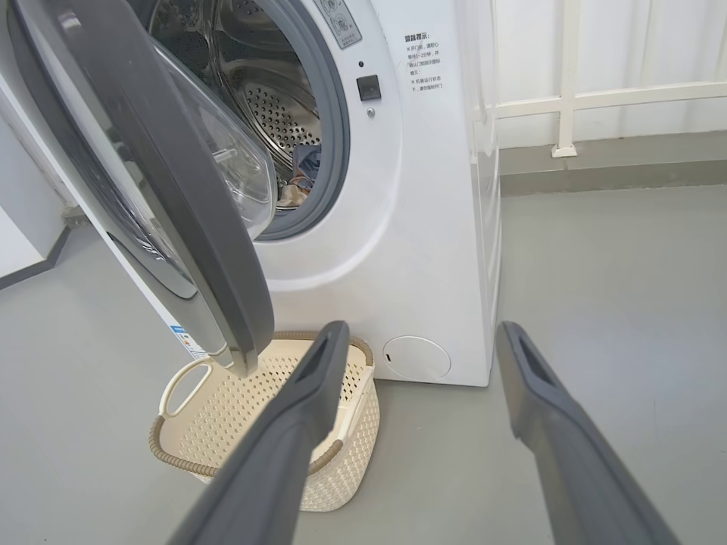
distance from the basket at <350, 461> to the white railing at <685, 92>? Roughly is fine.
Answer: 105 cm
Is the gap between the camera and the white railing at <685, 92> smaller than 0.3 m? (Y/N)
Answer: N
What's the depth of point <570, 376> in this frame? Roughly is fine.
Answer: 49 cm
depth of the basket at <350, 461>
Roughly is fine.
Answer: 41 cm
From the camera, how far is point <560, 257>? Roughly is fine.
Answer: 71 cm
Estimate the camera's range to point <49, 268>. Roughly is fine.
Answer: 139 cm
